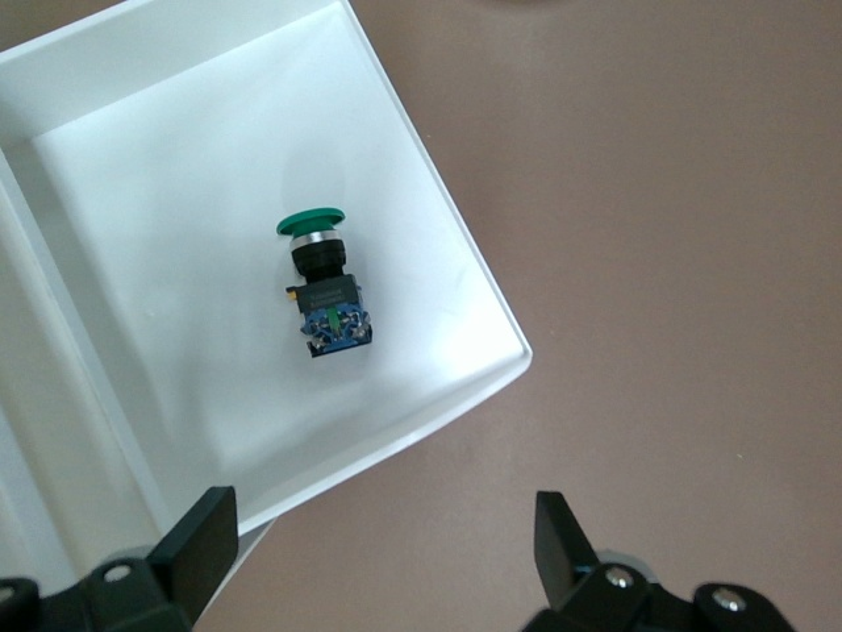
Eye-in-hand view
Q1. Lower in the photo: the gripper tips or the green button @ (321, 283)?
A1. the gripper tips

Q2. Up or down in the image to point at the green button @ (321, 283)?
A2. up

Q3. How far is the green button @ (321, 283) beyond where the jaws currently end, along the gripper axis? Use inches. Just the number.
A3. 5.0

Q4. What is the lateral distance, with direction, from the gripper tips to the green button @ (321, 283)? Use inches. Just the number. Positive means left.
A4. 1.8

